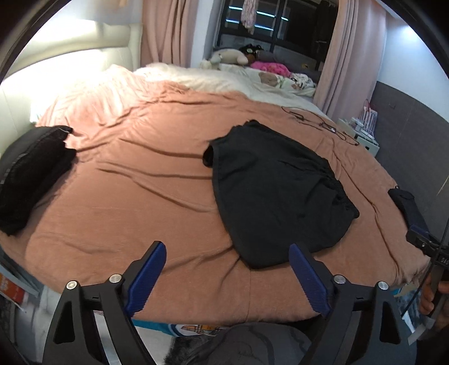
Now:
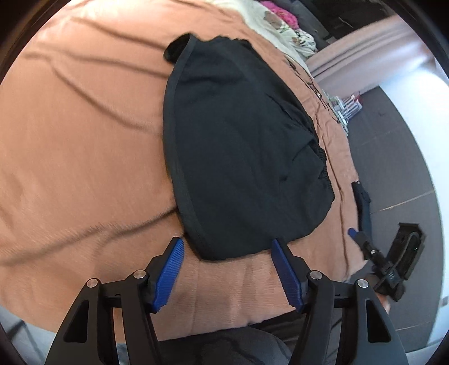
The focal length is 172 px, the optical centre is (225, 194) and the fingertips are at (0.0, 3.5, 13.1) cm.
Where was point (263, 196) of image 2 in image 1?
[283, 230]
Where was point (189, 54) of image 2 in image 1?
[218, 160]
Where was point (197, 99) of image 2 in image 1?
[231, 187]
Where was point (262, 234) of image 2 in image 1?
[287, 250]
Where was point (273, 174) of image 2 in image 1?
[289, 215]
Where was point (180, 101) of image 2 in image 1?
[223, 191]
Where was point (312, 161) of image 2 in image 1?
[324, 194]
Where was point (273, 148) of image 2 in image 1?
[286, 200]
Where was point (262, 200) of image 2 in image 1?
[283, 232]
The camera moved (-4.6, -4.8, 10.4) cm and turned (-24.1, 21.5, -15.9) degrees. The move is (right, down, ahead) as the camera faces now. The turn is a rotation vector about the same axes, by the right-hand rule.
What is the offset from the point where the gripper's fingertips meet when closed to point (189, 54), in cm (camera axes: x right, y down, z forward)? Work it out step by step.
In image 1: (218, 160)
Lens distortion: too large to triangulate
Depth by eye ≈ 15.2 cm
Right of the camera ≈ -4.2 cm
Down from the camera ≈ -16.6 cm
Offset = (right, down, depth) - fingertips = (-4.2, -16.6, 15.2) - (0.0, 3.5, 13.1) = (-4.2, -20.1, 2.1) cm
If I closed now, would that point be between the fingertips? no
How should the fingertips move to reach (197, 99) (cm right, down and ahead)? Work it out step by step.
In image 1: (231, 187)
Lens distortion: too large to triangulate
Depth by eye ≈ 14.8 cm
Right of the camera ≈ -2.7 cm
Down from the camera ≈ -9.2 cm
Offset = (right, down, depth) - fingertips = (-2.7, -9.2, 14.8) - (0.0, 3.5, 13.1) = (-2.7, -12.7, 1.7) cm
If I closed now, would that point be between the fingertips? no
